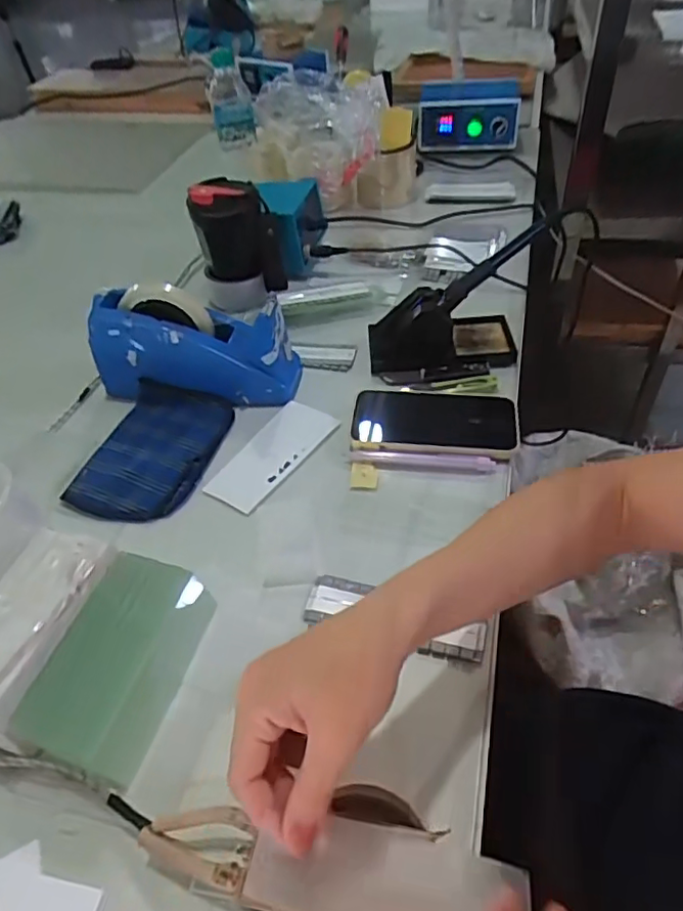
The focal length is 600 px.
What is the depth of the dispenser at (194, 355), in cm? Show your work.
Edges: (89, 344), (298, 355)
Actual size across the line of sight ≈ 21.9 cm
Size in pixels = √((298 − 89)² + (355 − 344)²) = 209 px
Distance from the camera = focal length × actual size ÷ size in pixels = 600 × 21.9 ÷ 209 = 62.9 cm
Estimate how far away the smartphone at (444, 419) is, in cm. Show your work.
Edges: (352, 417), (517, 427)
Actual size across the line of sight ≈ 16.3 cm
Size in pixels = √((517 − 352)² + (427 − 417)²) = 165 px
Distance from the camera = focal length × actual size ÷ size in pixels = 600 × 16.3 ÷ 165 = 59.3 cm
